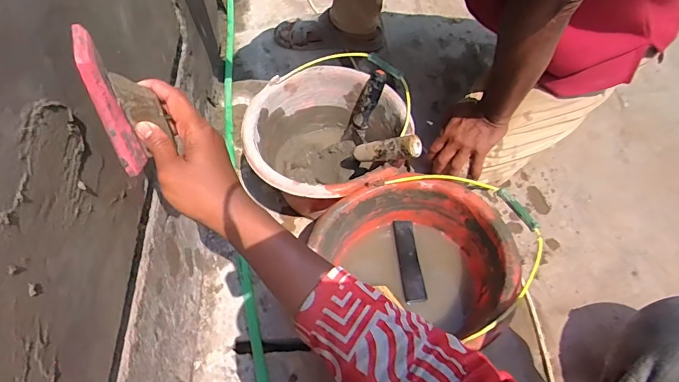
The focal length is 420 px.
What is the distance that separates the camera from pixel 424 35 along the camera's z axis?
1196mm

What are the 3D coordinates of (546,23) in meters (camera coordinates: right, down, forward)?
(0.261, -0.212, 0.533)

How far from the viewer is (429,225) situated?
0.721 metres

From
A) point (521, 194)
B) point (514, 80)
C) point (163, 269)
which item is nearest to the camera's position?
point (163, 269)

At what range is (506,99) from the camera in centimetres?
70.1

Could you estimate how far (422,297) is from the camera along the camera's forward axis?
0.661 meters

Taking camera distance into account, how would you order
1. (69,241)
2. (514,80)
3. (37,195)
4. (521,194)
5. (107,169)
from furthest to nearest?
1. (521,194)
2. (514,80)
3. (107,169)
4. (69,241)
5. (37,195)

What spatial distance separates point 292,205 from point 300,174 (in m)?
0.069

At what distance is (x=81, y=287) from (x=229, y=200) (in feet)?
0.485

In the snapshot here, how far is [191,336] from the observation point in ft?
2.321

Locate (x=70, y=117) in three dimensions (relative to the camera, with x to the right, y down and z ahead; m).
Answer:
(-0.224, -0.061, 0.351)

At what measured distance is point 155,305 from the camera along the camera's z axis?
548 mm

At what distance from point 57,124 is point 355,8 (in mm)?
856

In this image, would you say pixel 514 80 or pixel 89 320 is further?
pixel 514 80

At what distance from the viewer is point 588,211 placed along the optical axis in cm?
89.9

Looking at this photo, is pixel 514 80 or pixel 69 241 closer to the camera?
pixel 69 241

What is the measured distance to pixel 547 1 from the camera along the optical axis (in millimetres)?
491

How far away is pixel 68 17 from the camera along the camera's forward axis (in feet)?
1.194

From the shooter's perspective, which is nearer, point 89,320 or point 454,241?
point 89,320

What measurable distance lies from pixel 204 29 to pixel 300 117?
30.5 cm

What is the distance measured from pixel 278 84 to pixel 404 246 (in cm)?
37.7

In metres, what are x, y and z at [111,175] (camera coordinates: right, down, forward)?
(-0.234, -0.016, 0.433)

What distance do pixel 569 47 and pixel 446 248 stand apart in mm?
445
